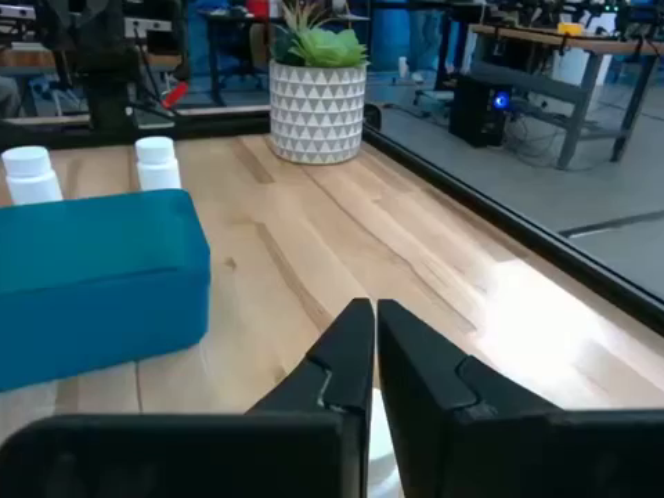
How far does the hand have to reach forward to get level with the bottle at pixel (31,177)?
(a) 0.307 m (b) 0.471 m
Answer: (a)
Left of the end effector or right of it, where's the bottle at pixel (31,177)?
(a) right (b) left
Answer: (b)
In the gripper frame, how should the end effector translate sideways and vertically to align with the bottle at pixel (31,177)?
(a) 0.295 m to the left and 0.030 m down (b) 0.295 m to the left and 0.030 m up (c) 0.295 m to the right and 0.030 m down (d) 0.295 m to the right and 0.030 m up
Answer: (a)
